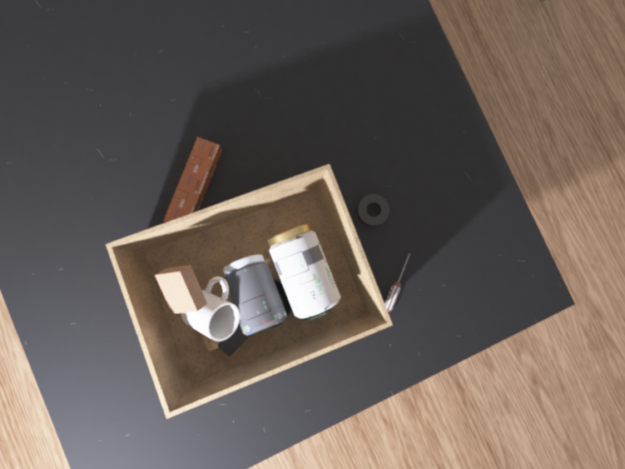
Input: What's the depth of the jar at (304, 271) in this frame, in metres? Answer in a sentence.
Output: Seen from the camera, the jar at (304, 271) lies at a depth of 0.719 m.
Input: Please tell me the depth of the box at (181, 289) as seen from the camera. Report lengths in metres. Answer in a sentence.
Output: The depth at the box at (181, 289) is 0.690 m.
Input: What is the direct line distance between the spot at pixel (210, 376) and the spot at pixel (175, 345), in metres? Answer in a sentence.
Output: In the real scene, the spot at pixel (210, 376) and the spot at pixel (175, 345) are separated by 0.095 m, point to point.
Input: Quick one: depth of the mug at (221, 316), in metres? Answer in a sentence.
Output: The camera is separated from the mug at (221, 316) by 0.774 m.
Input: What's the range from the camera to the spot at pixel (240, 207), in metres? Answer in a sentence.
Output: The z-distance from the camera to the spot at pixel (240, 207) is 0.782 m.
